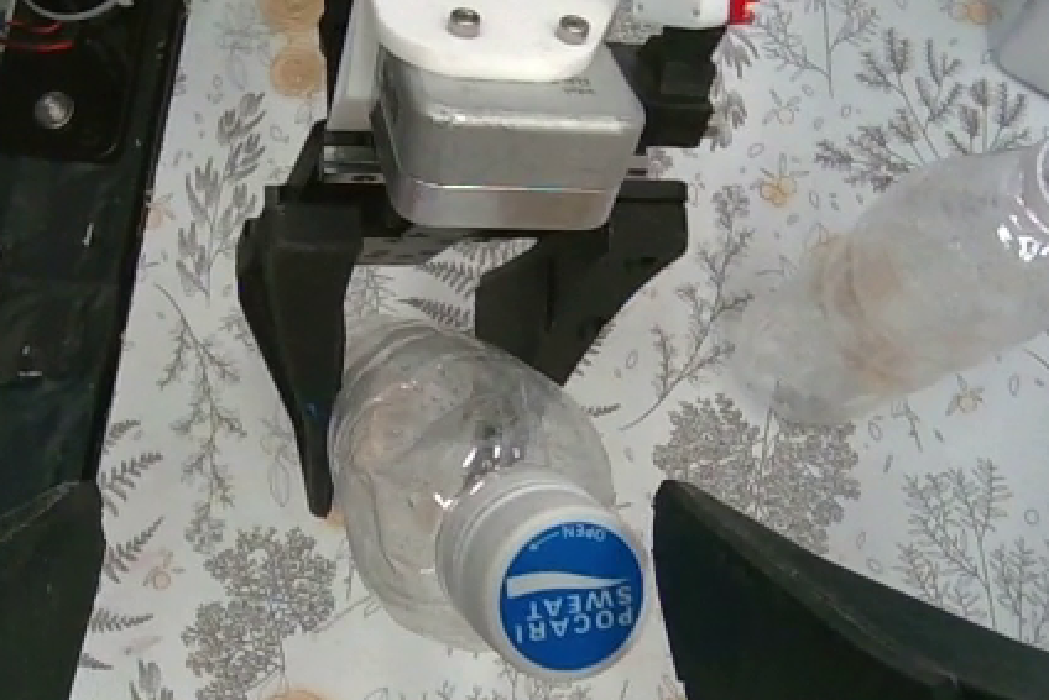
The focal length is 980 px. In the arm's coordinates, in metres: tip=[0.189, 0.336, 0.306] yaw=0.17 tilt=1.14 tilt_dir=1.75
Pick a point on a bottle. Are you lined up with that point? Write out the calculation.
Bottle: at (973, 253)
Spot straight below the gripper: (388, 540)
Error right in the picture ≈ 0.165 m
Error up in the picture ≈ 0.087 m
Picture right, in the arm's axes = (cos(yaw), sin(yaw)) = (cos(0.17), sin(0.17)) = (0.986, 0.169)
Picture up, in the arm's axes = (-sin(yaw), cos(yaw)) = (-0.169, 0.986)
Move = error right × picture right + error up × picture up = 0.165 × (0.986, 0.169) + 0.087 × (-0.169, 0.986) = (0.148, 0.114) m
Target = tip + move = (0.189, 0.336) + (0.148, 0.114) = (0.337, 0.450) m
Length of the move = √(0.148² + 0.114²) = 0.187 m
Lined up (within 0.02 m)? 0.187 ≥ 0.02, so no
